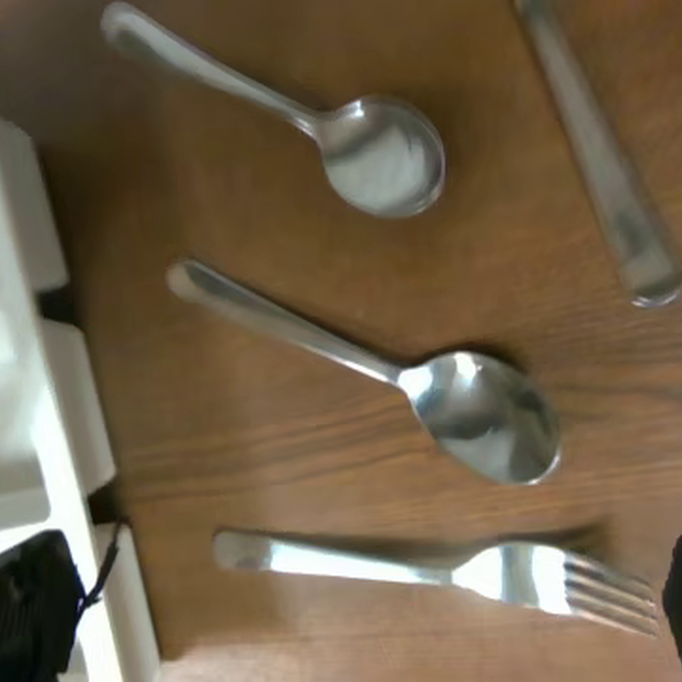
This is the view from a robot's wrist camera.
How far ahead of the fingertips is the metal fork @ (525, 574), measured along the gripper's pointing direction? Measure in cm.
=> 10.2cm forward.
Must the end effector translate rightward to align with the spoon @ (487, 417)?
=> Yes.
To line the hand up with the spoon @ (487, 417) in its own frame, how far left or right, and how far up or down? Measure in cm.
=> The gripper should go 4.4cm right and 5.5cm down.
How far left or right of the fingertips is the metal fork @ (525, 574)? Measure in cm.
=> It's 5.8cm right.
